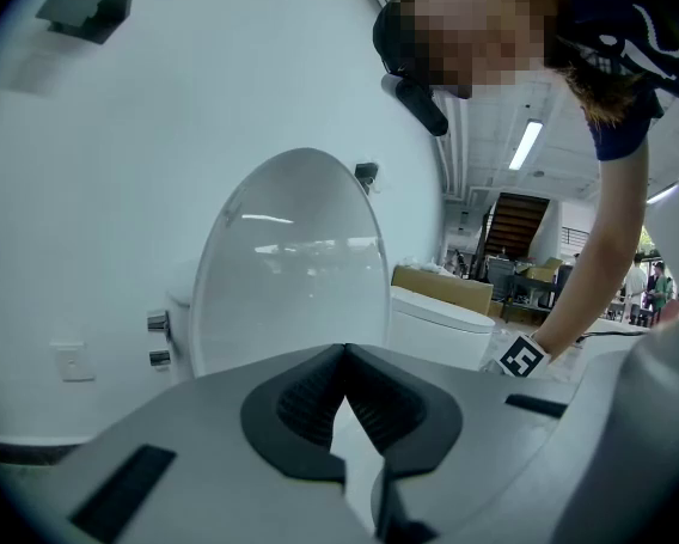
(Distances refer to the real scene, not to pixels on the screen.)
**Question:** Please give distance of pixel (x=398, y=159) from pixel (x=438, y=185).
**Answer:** 2.237 m.

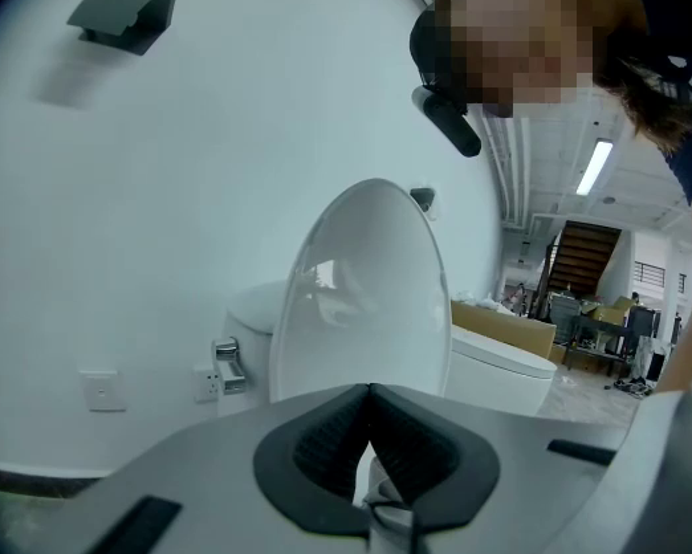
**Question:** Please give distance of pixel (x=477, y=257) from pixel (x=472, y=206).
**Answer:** 0.721 m.

